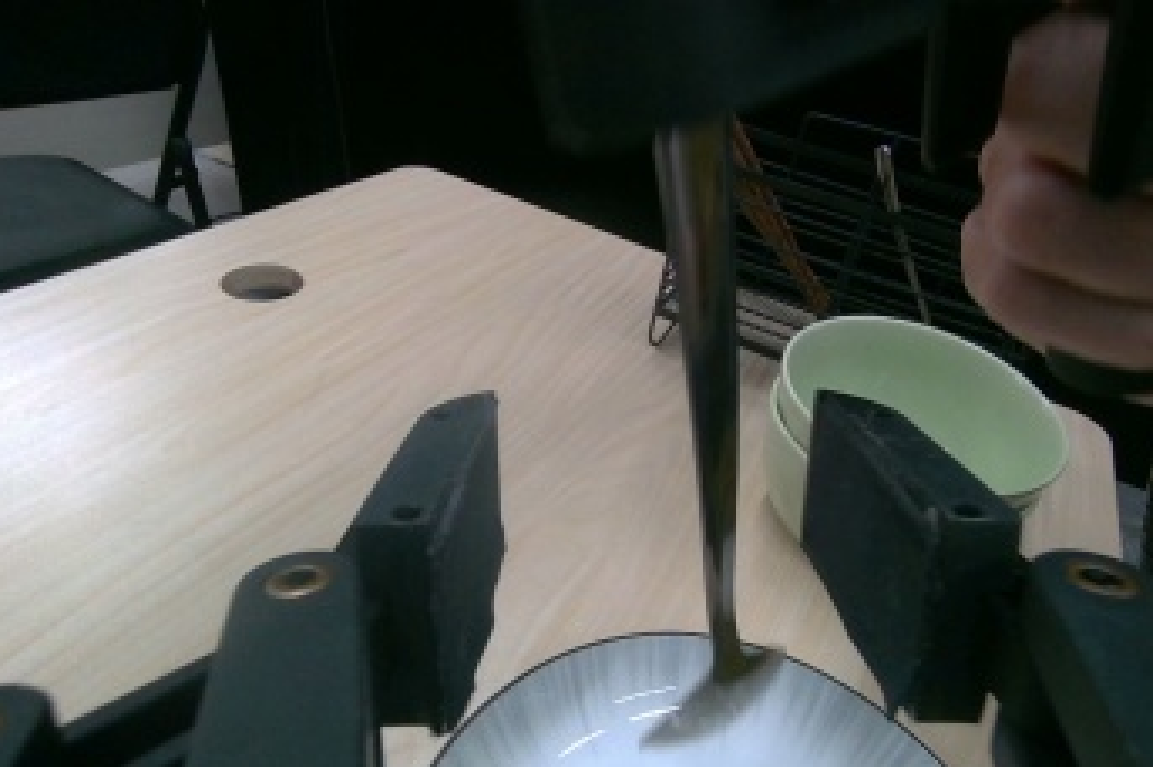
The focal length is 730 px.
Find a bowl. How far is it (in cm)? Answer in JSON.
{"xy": [885, 361], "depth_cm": 36.4}
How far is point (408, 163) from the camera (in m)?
1.489
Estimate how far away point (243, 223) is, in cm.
52.7
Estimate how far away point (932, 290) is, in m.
0.421
